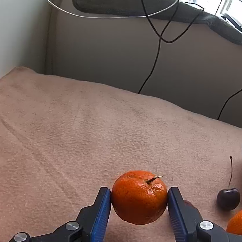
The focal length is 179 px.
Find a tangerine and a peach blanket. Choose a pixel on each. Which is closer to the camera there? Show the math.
Tangerine: at (139, 196), depth ≈ 10.8 cm
Peach blanket: at (56, 139), depth ≈ 18.4 cm
Compare the depths: 10.8 < 18.4
Closer: tangerine
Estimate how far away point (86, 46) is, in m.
0.36
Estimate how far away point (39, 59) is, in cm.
34.4
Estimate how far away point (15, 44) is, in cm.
22.2
